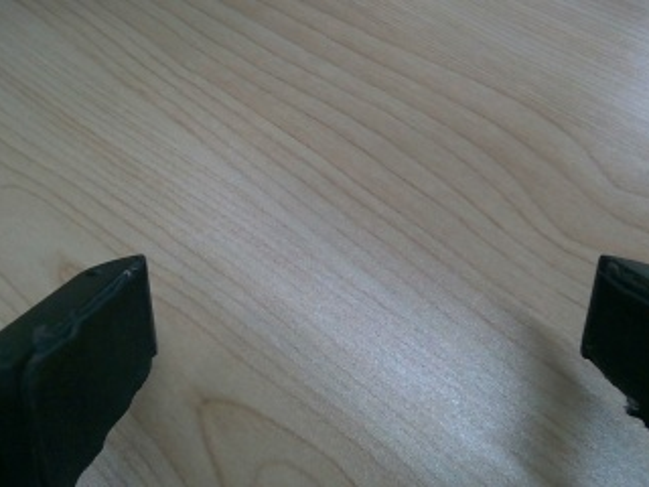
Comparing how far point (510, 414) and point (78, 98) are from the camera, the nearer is point (510, 414).
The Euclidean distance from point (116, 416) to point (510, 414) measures 8.2 centimeters.
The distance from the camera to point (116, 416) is 7.7 centimeters.
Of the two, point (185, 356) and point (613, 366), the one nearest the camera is point (613, 366).
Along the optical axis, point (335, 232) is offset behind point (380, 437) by 2.6 centimeters.
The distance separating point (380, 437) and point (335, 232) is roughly 5.4 centimeters.
